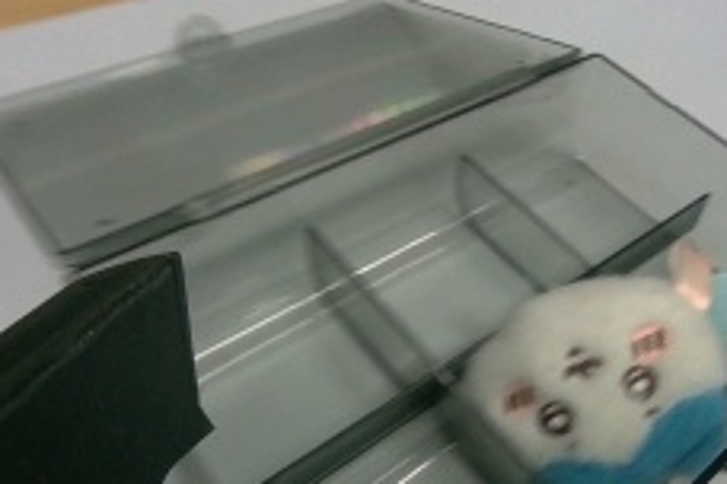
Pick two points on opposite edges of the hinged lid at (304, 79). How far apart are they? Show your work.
Actual size ≈ 20.4 cm
Endpoints: (14, 192), (469, 16)
Size in the image = √((469 - 14)² + (192 - 16)²) = 488 px
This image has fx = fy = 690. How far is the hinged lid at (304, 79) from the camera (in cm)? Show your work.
Depth = focal length × actual size / size in the image = 690 × 20.4 / 488 = 28.8 cm
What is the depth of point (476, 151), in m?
0.235
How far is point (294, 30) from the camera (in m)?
0.305
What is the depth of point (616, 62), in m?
0.330
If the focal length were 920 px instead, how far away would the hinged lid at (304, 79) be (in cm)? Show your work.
Depth = focal length × actual size / size in the image = 920 × 20.4 / 488 = 38.5 cm
